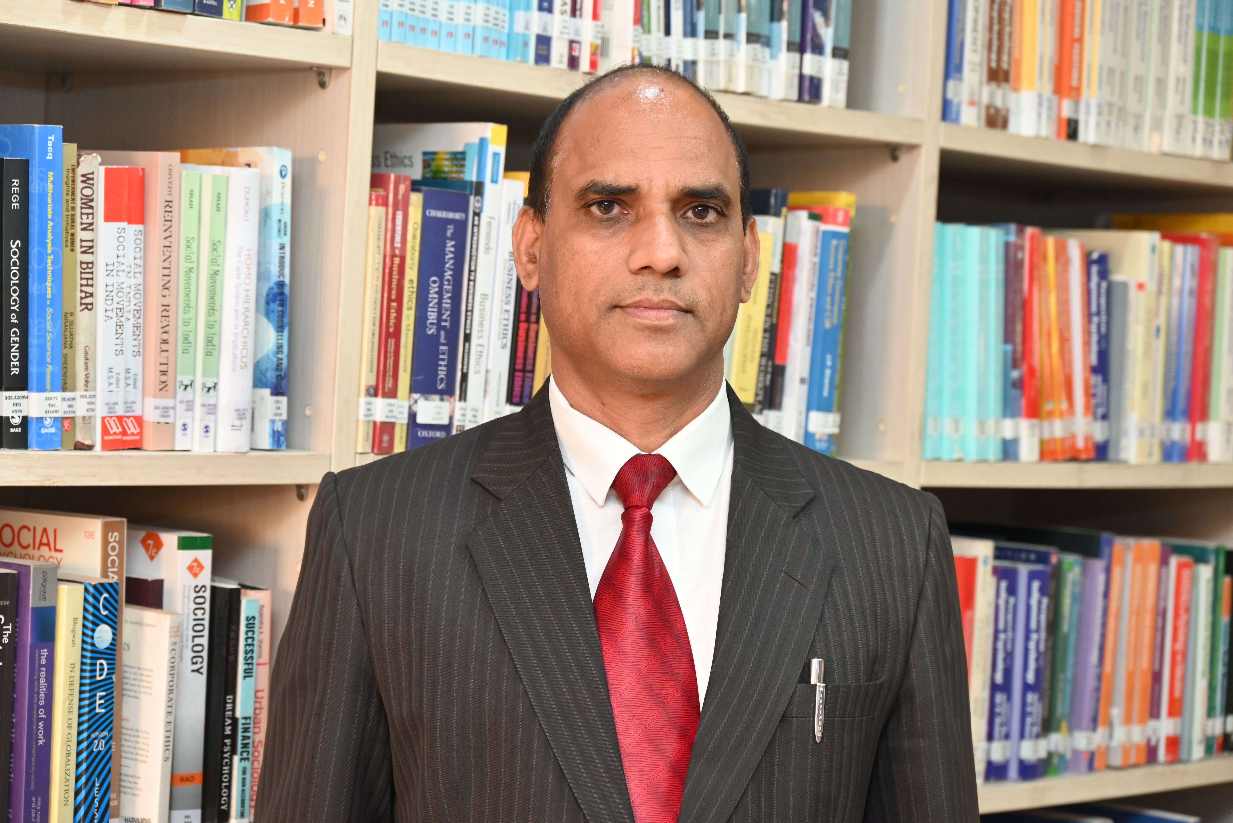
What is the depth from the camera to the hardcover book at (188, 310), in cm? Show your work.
Edges: (190, 171), (183, 450)
Actual size across the line of sight ~ 22.1 cm
Apparent size = sqrt((190 - 183)**2 + (450 - 171)**2) = 279 px
Focal length ~ 2840 px
Depth = focal length * actual size / apparent size = 2840 * 22.1 / 279 = 225.0 cm
